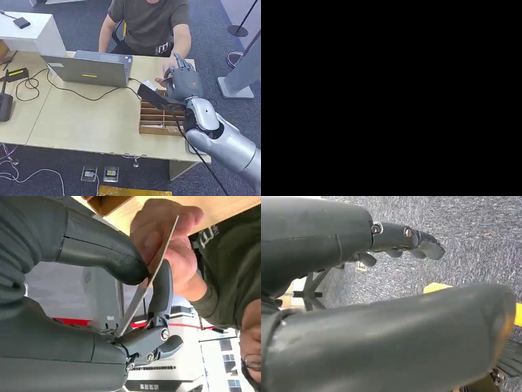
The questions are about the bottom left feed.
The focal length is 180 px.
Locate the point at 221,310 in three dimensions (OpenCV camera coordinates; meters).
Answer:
(0.356, 0.066, 0.661)

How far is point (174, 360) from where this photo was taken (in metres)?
5.444

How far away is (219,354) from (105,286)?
5.304 m

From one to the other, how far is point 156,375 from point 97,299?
16.460 ft

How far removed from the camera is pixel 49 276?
2.649 metres

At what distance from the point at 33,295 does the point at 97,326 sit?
2.565 meters

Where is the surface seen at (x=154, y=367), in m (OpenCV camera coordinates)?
(0.773, 2.366, 5.591)

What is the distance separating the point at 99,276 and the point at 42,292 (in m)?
2.201

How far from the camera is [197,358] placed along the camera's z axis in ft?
17.347

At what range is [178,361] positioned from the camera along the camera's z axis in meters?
5.402

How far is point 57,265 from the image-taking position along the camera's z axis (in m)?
2.380

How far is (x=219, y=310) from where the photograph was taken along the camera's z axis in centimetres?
66.3

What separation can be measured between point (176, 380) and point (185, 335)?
1.401 metres

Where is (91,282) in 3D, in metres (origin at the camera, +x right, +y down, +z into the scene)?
(-0.302, -0.092, 1.436)

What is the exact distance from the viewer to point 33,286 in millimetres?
2928

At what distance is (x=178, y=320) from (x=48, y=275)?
4.243 m

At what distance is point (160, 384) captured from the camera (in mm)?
5427

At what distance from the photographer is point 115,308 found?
142.2 cm
